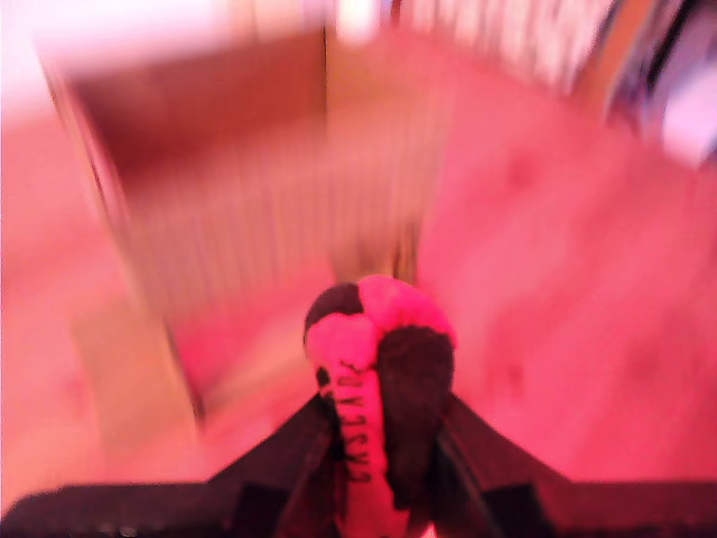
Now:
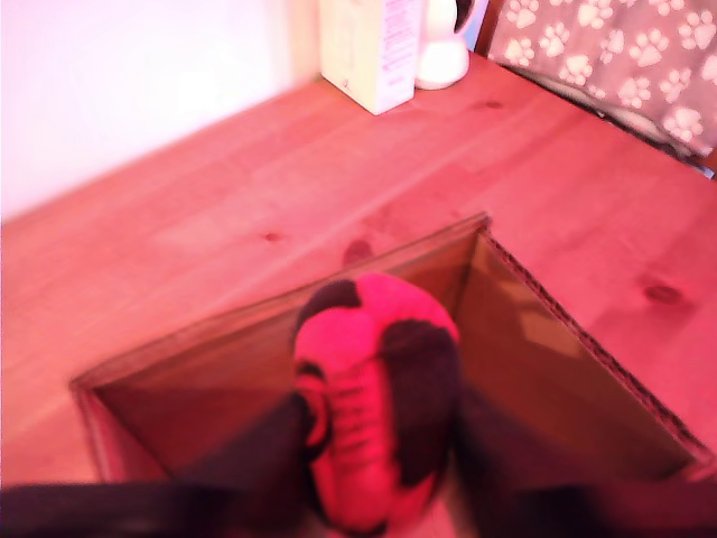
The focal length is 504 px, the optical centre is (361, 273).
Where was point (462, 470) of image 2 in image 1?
on the gripper
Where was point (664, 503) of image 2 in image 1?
on the gripper
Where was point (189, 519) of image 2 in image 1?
on the gripper
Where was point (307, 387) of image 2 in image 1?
on the gripper
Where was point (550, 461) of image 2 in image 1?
on the gripper
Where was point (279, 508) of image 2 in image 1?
on the gripper
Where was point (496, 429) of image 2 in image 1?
on the gripper
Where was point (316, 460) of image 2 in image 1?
on the gripper
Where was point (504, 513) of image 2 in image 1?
on the gripper
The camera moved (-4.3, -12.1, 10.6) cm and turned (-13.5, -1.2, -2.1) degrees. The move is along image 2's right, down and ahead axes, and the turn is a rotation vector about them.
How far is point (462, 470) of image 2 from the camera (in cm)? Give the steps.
Match in image 1: it moves with the camera, so can't triangulate
Depth ≈ 10.1 cm
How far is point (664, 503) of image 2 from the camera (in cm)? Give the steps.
Match in image 1: it moves with the camera, so can't triangulate
Depth ≈ 5.3 cm
